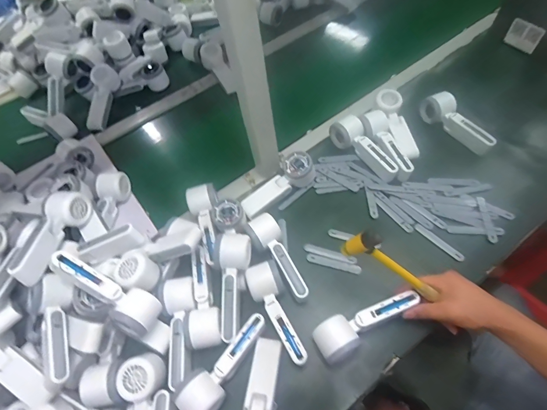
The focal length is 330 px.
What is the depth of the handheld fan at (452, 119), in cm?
70.2
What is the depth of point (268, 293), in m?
0.508
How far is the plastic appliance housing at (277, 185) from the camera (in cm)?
66.5
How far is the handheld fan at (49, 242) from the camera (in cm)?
52.9
